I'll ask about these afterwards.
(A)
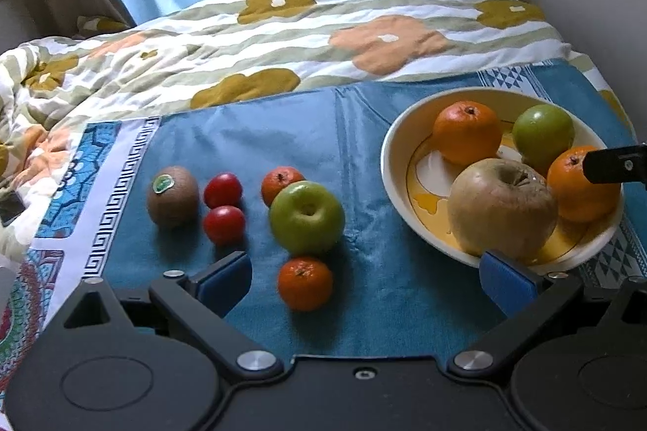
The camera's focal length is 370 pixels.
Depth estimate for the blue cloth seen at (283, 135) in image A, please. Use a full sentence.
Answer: The blue cloth seen at (283, 135) in image A appears at a camera distance of 362 mm.
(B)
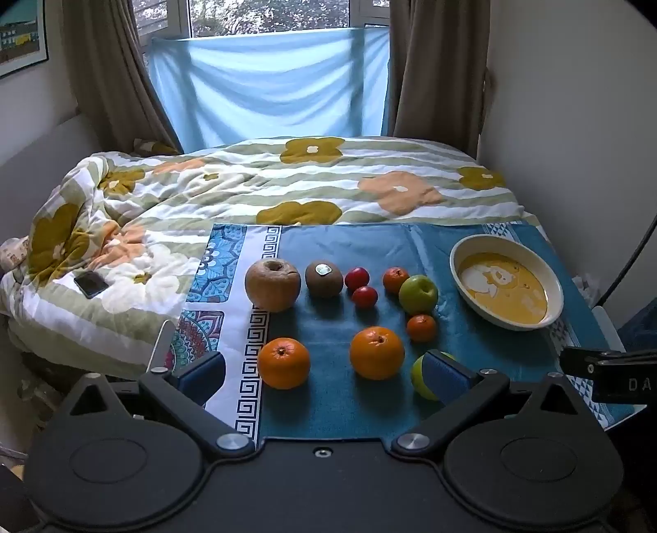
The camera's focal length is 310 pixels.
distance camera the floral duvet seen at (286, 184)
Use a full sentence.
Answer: The camera's distance to the floral duvet seen at (286, 184) comes out to 1051 mm.
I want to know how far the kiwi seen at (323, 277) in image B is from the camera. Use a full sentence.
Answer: The camera's distance to the kiwi seen at (323, 277) in image B comes out to 400 mm.
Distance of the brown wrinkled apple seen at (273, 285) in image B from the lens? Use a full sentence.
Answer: From the look of it, the brown wrinkled apple seen at (273, 285) in image B is 365 mm from the camera.
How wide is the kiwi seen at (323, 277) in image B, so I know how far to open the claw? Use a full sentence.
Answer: Measured across, the kiwi seen at (323, 277) in image B comes to 50 mm.
